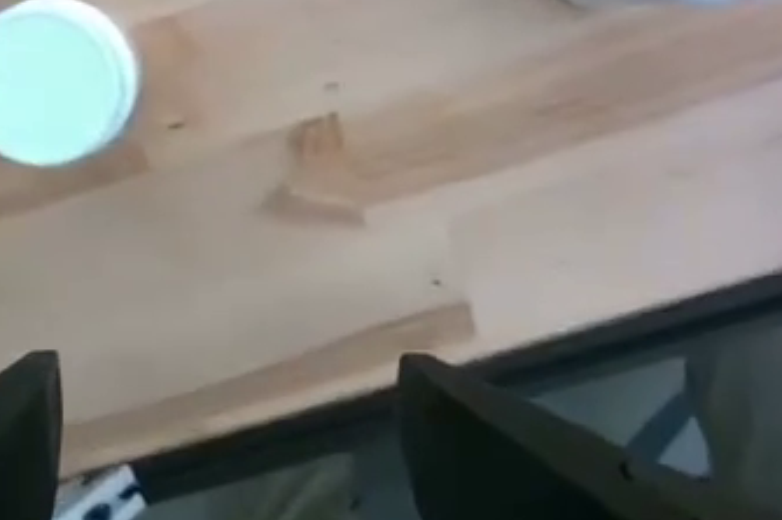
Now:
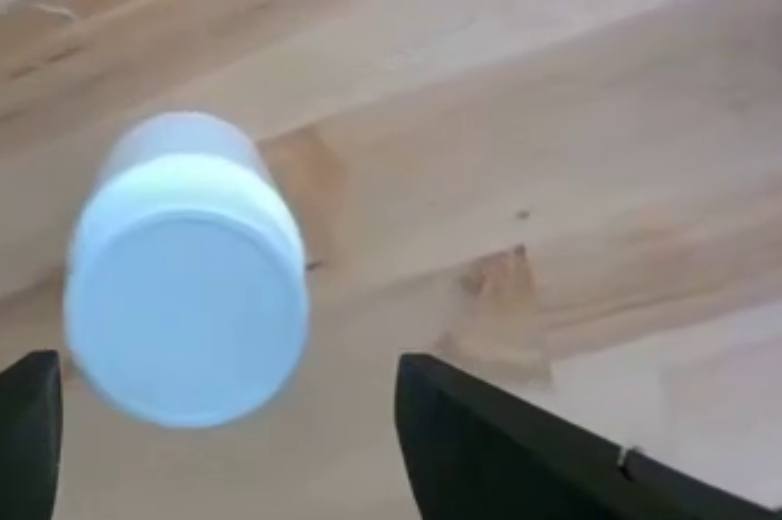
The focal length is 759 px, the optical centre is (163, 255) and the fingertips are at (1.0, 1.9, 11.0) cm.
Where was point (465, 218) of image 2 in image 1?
[290, 89]
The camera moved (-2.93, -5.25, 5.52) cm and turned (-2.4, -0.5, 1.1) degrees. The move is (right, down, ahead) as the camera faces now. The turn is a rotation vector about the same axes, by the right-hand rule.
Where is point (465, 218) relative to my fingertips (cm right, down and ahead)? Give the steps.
Same point in image 1: (290, 89)
Lens distortion: small
With the camera's turn undone = (290, 89) rotated by (2.4, 0.5, -1.1) degrees = (295, 53)
Disparity in x = 295 − 465 = -170 px
Pixels from centre = 295 − 163 = 132 px
Depth = (focal length × move right − pixels from centre × move ahead) ÷ disparity = (759 × (-2.93) − 132 × 5.52) ÷ (-170) = (-2223.87 − 728.64) ÷ (-170) = -2952.51 ÷ (-170) = 17.4 cm
Right of the camera = (x − centre x) × depth ÷ focal length = (465 − 163) × 17.4 ÷ 759 = 6.9 cm
Down from the camera = (y − centre y) × depth ÷ focal length = (218 − 255) × 17.4 ÷ 759 = -0.8 cm
Offset = (right, down, depth) − fingertips = (6.9, -0.8, 17.4) − (1.0, 1.9, 11.0) = (5.9, -2.7, 6.4) cm
Between the fingers? no
